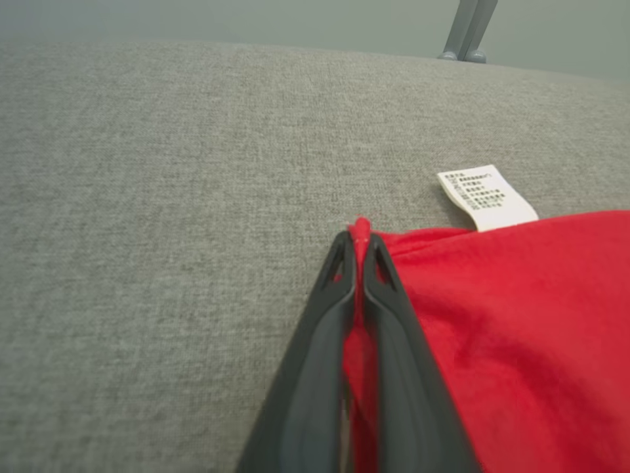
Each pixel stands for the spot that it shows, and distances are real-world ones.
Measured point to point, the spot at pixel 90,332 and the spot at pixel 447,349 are 9.2 cm apart.
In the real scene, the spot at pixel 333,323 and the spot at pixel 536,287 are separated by 7.0 cm, point to point.
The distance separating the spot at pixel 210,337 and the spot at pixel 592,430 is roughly 9.8 cm.
